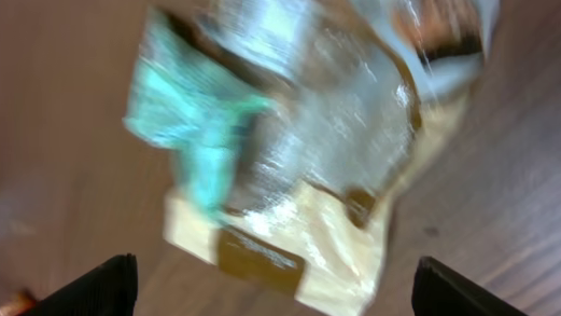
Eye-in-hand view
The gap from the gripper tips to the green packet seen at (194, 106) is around 13.7 cm.
